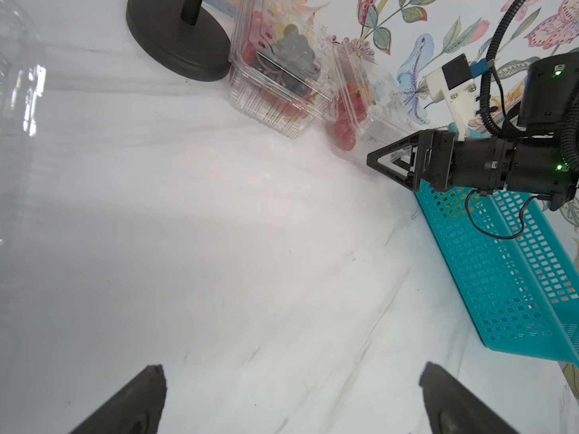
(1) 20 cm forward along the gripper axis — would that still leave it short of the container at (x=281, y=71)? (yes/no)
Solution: Yes
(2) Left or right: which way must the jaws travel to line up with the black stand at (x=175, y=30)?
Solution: From what I can see, left.
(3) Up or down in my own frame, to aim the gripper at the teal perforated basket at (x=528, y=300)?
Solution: Move the gripper down.
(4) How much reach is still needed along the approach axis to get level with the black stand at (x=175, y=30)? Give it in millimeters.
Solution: About 274 mm.
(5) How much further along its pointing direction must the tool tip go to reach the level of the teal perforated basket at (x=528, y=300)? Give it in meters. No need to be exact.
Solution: The teal perforated basket at (x=528, y=300): 0.19 m.
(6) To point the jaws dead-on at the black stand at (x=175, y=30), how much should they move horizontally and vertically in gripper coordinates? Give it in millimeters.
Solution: Go 125 mm to the left and 138 mm up.
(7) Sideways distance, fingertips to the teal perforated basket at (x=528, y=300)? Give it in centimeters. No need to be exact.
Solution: It comes to 29 cm to the right.
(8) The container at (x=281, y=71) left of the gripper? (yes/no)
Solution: Yes
